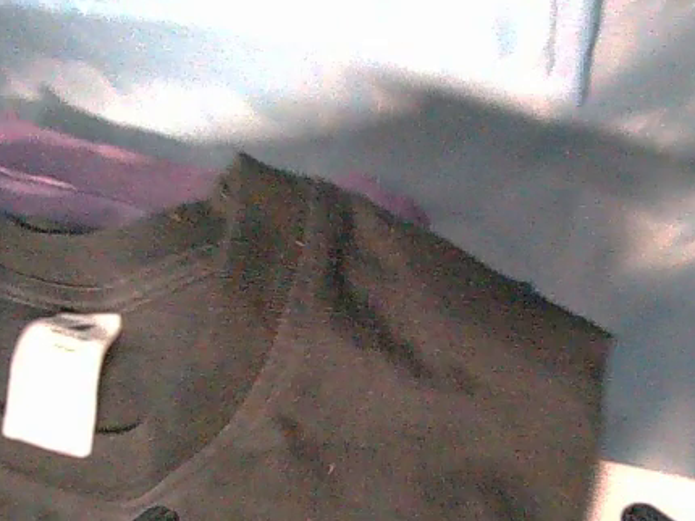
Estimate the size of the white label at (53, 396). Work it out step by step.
True size: about 4.5 cm
Endpoints: (41, 447), (73, 314)
Size in the image = sqrt((73 - 41)^2 + (447 - 314)^2) = 137 px
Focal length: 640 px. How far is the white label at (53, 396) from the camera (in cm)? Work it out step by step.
Depth = focal length * true size / size in the image = 640 * 4.5 / 137 = 21.0 cm
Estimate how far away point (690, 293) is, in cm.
21.7
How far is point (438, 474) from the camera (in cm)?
16.4
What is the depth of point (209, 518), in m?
0.172
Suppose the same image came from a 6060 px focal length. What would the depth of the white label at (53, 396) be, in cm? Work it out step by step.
Depth = focal length * true size / size in the image = 6060 * 4.5 / 137 = 199.1 cm
